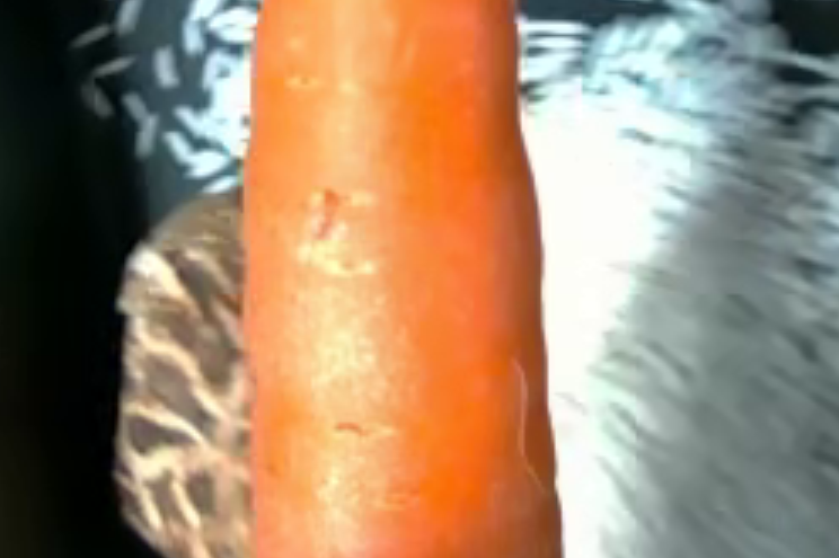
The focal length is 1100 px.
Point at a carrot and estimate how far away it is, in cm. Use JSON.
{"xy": [394, 255], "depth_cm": 8.2}
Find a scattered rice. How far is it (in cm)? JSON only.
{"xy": [793, 353], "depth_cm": 17.6}
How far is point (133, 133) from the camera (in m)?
0.184
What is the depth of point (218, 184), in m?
0.183
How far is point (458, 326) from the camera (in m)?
0.082
